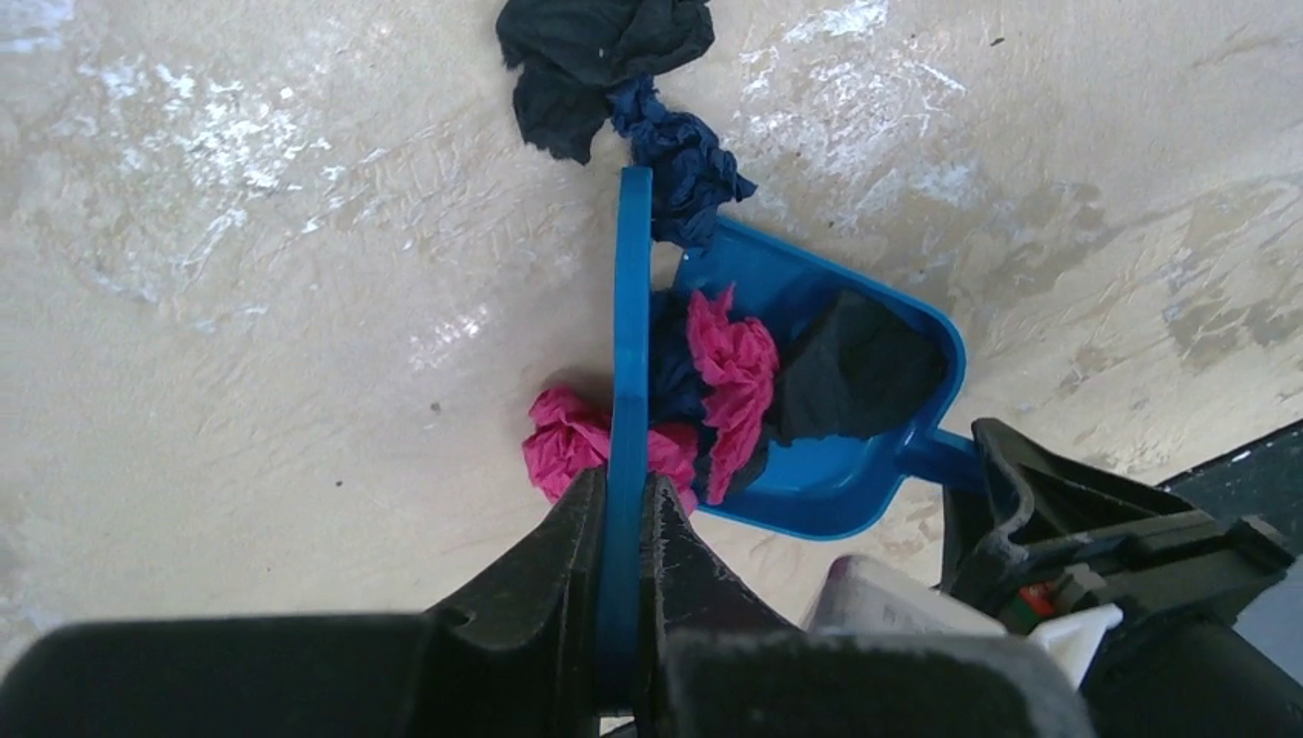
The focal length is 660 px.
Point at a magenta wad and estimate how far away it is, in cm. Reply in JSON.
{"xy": [557, 438], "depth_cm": 25.1}
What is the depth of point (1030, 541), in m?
0.183
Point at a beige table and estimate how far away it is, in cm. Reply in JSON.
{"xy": [231, 339], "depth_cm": 22.9}
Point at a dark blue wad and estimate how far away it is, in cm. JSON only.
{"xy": [687, 154], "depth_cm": 21.0}
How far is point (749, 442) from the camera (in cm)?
24.6
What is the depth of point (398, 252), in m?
0.223
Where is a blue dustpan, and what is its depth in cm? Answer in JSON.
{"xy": [838, 477], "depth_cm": 29.4}
